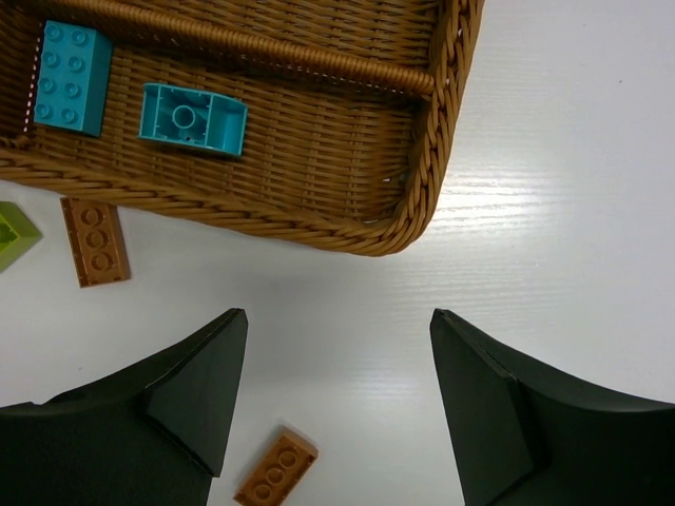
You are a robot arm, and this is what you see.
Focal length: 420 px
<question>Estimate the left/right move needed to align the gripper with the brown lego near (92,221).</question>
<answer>left by 172mm</answer>
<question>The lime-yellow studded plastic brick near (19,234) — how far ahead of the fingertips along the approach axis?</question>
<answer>111mm</answer>
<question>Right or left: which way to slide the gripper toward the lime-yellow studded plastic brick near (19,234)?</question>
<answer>left</answer>
